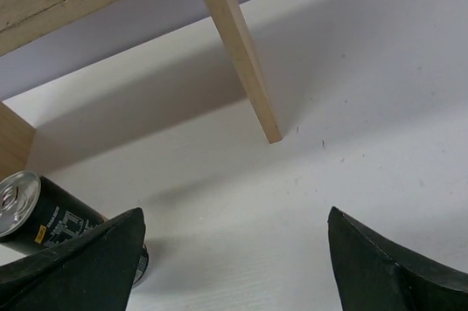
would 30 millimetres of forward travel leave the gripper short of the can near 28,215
Yep
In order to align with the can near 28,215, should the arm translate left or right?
Left
